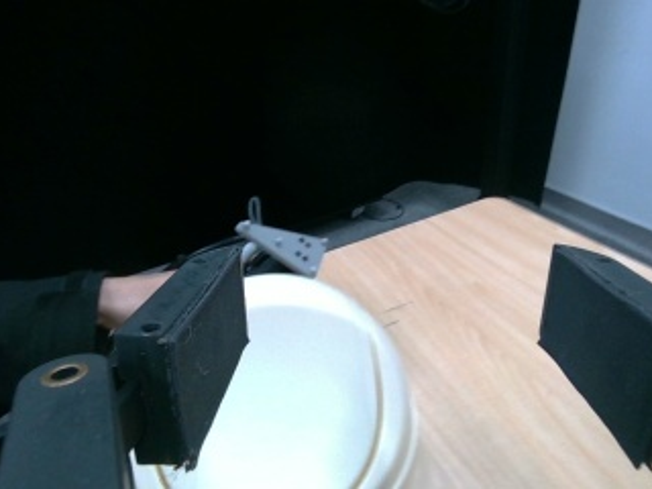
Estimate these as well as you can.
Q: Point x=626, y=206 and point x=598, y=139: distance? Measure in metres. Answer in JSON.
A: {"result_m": 0.26}
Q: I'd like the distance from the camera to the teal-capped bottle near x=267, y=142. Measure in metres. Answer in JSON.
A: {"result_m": null}
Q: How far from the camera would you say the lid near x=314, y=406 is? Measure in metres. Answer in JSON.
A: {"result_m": 0.20}
